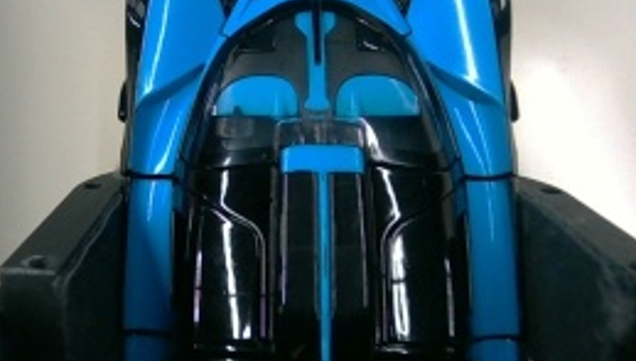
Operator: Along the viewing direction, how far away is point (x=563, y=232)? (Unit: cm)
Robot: About 7.2 cm.
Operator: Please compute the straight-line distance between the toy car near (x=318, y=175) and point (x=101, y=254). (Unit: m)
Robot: About 0.030 m.
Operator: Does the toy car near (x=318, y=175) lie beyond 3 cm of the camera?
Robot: Yes.
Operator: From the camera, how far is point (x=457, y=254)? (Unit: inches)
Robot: About 3.0 in.
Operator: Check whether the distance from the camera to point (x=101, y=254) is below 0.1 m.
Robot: Yes.
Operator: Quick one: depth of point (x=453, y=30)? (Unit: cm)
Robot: About 8.4 cm.
